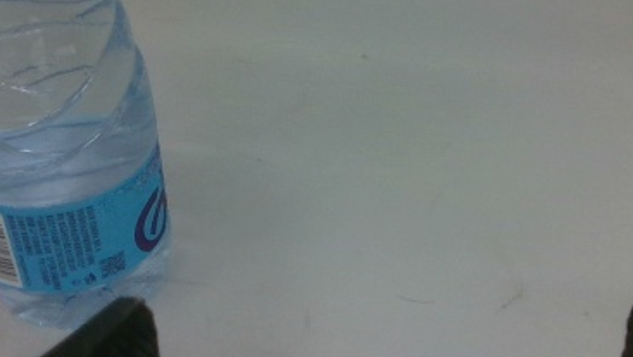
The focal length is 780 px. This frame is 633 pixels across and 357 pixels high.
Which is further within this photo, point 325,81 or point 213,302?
point 325,81

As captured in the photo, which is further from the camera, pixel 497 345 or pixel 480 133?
pixel 480 133

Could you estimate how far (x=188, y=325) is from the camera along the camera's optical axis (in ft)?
0.950

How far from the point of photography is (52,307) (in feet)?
0.890

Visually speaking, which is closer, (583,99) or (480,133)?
(480,133)

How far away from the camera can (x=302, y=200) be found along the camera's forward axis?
0.342m

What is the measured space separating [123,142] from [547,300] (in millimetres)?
171

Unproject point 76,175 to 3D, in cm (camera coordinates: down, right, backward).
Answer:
(-0.1, -7.2, -24.1)

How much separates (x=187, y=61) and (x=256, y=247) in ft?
0.475

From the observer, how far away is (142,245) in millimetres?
273

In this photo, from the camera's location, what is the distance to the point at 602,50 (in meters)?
0.450

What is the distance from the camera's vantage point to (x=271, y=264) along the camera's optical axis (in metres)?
0.314

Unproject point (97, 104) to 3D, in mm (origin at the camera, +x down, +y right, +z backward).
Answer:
(-22, -64, -233)

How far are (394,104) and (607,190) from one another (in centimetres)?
11.3

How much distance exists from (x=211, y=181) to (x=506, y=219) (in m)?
0.131

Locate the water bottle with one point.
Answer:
[43, 106]

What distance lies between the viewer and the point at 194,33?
445 millimetres

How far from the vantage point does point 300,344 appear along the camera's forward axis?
0.284 m
